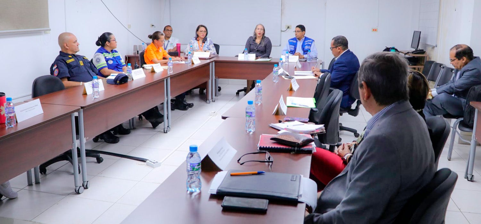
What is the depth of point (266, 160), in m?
1.97
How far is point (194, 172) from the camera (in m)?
1.65
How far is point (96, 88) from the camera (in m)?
3.47
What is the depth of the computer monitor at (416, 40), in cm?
709.4
